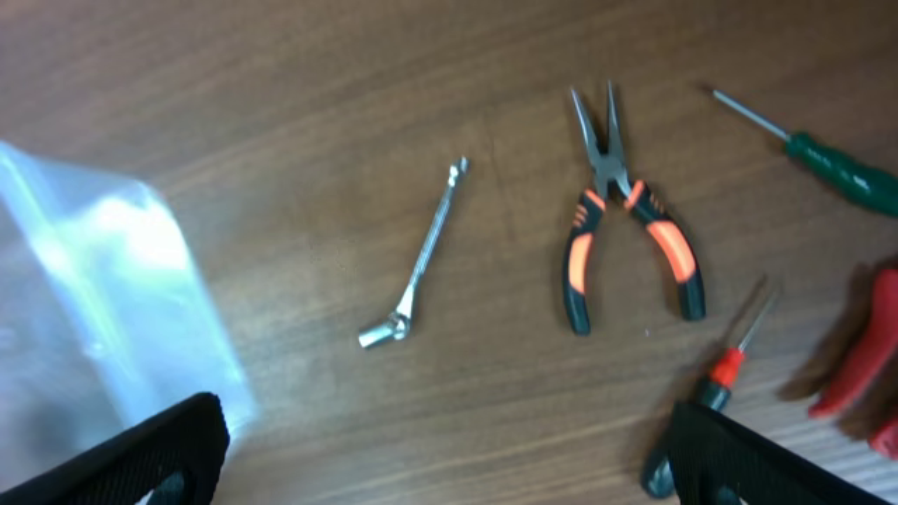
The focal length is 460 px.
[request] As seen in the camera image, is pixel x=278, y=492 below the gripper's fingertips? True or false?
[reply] true
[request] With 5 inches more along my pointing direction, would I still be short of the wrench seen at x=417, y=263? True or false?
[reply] true
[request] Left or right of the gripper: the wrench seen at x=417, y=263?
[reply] left
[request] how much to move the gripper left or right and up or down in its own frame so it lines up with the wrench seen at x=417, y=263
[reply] 0.8 inches left; 2.6 inches down
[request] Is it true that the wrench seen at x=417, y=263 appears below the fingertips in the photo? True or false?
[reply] false
